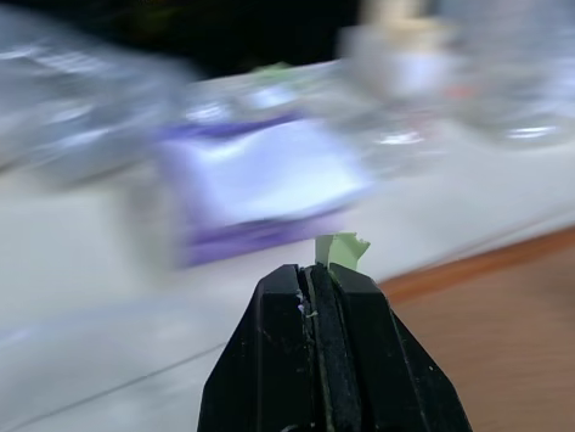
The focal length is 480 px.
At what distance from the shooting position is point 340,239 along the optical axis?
0.112 m

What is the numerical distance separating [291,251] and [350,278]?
0.273 metres

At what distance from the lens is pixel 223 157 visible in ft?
1.088

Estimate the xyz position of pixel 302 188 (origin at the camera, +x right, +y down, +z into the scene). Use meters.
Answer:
(0.010, -0.019, 0.339)

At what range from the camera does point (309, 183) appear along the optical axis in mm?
342

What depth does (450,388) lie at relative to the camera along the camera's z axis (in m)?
0.066

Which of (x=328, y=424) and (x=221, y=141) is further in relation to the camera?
(x=221, y=141)

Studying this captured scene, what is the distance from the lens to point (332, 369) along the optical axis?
2.56 inches

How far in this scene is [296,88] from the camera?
0.581m

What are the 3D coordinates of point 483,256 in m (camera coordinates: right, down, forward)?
(0.142, 0.030, 0.354)

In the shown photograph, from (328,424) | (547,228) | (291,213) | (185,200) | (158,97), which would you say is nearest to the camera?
(328,424)

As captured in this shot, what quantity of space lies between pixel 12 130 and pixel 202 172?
0.574 ft

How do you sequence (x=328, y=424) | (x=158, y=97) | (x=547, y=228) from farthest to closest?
1. (x=158, y=97)
2. (x=547, y=228)
3. (x=328, y=424)

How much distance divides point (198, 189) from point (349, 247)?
21.2 centimetres

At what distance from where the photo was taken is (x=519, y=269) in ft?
1.135

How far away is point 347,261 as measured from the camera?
109 mm

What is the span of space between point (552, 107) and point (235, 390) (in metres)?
0.584

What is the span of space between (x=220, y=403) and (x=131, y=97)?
400 mm

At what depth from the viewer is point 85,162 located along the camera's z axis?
15.35 inches

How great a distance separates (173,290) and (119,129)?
16.5 centimetres

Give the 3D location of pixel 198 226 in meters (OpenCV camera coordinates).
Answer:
(-0.057, 0.007, 0.304)

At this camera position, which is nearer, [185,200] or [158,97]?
[185,200]
